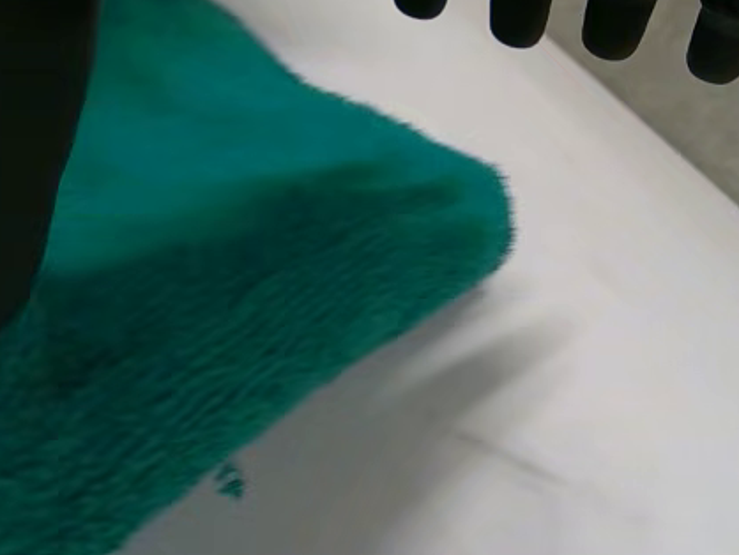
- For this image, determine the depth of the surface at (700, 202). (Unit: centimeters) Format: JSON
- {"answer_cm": 54.8}
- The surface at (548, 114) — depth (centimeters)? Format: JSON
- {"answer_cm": 48.7}
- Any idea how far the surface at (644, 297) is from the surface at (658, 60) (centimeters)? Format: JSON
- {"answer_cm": 38.0}
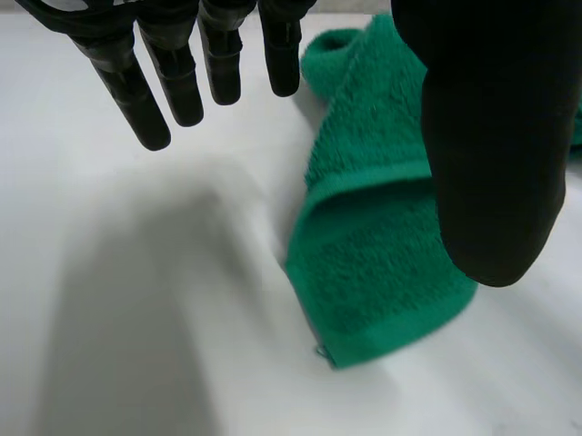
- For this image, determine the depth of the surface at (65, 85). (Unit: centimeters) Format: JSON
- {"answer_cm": 33.0}
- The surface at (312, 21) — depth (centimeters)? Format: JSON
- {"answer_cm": 70.0}
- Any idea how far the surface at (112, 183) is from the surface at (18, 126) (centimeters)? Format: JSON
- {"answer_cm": 10.8}
